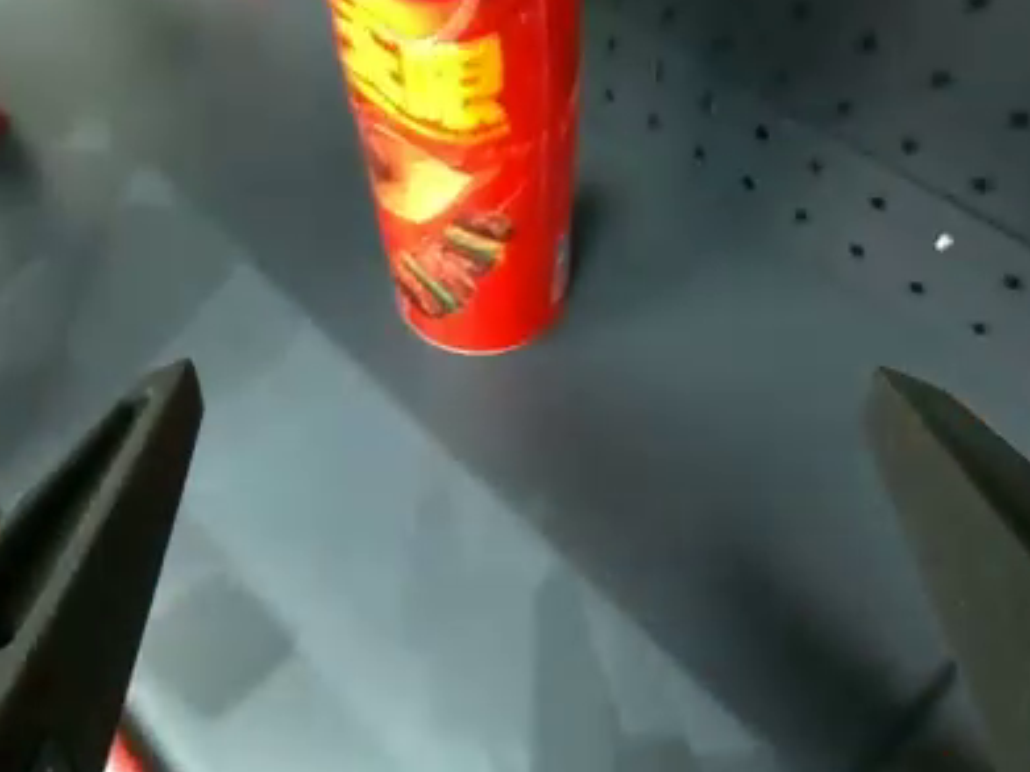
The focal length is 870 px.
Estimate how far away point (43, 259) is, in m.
0.382
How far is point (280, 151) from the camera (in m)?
0.400
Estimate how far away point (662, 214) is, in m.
0.354
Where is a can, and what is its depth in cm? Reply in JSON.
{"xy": [454, 11], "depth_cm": 20.1}
